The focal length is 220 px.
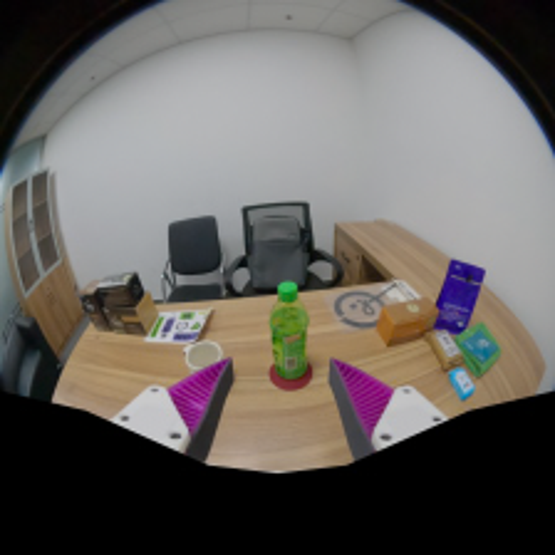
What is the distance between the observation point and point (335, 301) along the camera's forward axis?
611 millimetres

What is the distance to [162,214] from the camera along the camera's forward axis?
5.112 ft

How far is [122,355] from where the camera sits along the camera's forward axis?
43.8 centimetres

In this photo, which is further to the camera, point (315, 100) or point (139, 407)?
point (315, 100)

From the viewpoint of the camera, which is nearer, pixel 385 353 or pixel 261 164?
pixel 385 353

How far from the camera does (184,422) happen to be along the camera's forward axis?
0.07 metres

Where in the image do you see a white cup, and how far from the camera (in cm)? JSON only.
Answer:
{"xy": [196, 355], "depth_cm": 38.4}

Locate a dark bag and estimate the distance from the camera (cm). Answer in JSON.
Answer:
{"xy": [115, 303], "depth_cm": 45.5}

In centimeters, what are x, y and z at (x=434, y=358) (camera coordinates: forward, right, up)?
(37.3, 36.0, -18.9)

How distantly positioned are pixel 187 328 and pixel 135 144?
66.93 inches

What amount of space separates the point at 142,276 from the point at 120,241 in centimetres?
41.1

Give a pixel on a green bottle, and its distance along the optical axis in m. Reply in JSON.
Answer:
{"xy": [288, 333], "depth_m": 0.319}

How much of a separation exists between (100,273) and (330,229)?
2.36 m

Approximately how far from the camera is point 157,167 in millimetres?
1367

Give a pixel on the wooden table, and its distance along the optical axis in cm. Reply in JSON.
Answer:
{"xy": [273, 422], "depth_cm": 31.0}

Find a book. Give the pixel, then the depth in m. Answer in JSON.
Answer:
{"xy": [177, 325], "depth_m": 0.547}

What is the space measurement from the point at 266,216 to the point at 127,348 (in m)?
0.98

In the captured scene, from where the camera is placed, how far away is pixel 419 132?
0.82 metres

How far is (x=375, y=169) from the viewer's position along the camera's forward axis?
1.46 meters

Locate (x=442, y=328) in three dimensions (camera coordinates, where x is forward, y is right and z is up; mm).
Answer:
(424, 420, -134)

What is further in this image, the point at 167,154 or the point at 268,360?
the point at 167,154

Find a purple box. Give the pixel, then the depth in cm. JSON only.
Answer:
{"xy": [462, 293], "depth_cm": 39.6}

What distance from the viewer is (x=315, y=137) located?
142.3 centimetres
